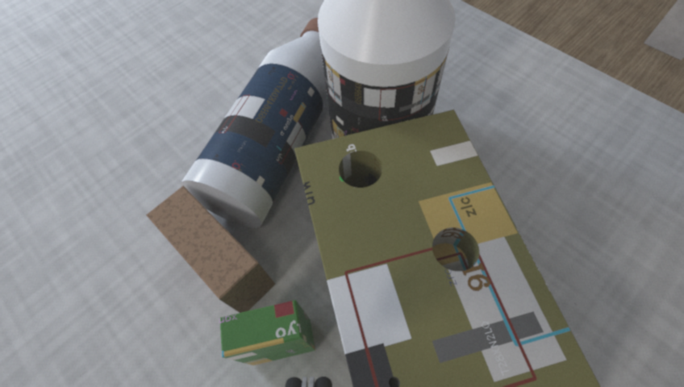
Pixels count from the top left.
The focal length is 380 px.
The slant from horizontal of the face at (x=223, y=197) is 90°.
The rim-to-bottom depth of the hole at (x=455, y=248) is 0.8 inches.
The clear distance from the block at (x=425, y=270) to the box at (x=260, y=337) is 0.6 inches.
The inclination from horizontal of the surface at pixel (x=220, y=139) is 19°.
